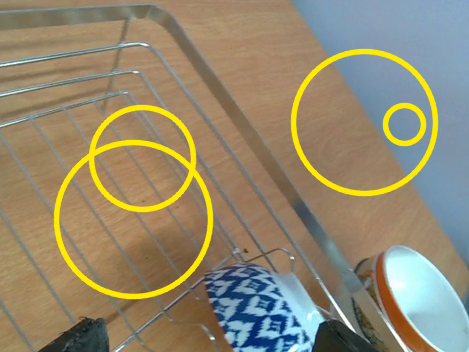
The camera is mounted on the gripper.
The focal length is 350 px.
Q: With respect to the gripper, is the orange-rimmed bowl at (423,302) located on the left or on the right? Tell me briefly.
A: Hmm, right.
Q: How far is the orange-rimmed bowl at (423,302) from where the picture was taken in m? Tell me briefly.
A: Roughly 0.390 meters from the viewpoint.
